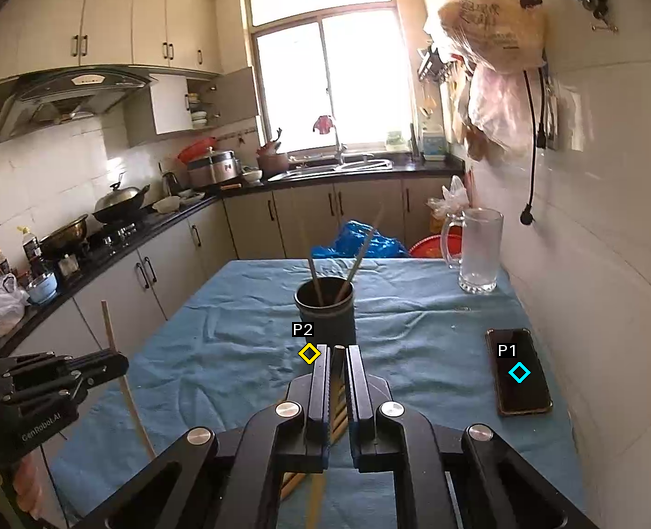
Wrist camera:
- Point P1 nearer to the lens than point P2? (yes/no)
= yes
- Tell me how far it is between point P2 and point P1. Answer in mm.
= 311
